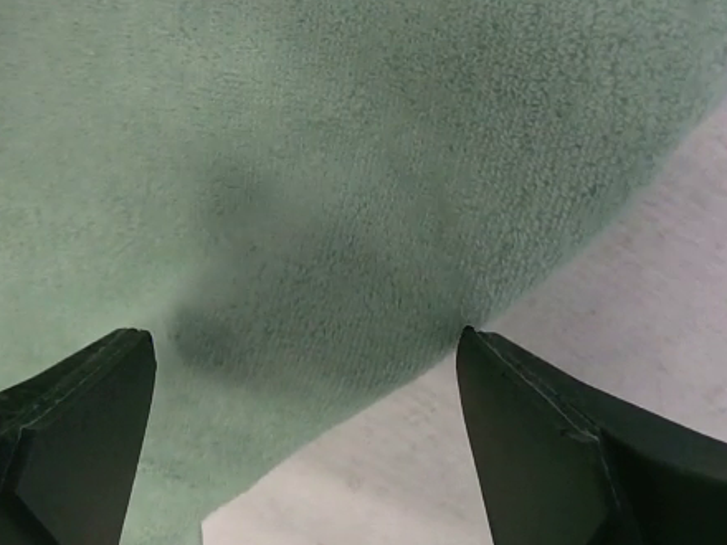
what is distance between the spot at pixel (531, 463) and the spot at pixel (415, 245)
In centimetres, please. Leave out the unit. 6.6
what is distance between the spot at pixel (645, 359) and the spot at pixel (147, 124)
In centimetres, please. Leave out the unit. 13.9
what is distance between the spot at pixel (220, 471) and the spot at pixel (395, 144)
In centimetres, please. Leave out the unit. 11.4
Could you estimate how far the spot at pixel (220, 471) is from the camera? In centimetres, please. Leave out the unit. 19.7
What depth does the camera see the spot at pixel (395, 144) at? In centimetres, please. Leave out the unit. 14.9
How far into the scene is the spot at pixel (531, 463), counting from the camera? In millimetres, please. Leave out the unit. 104
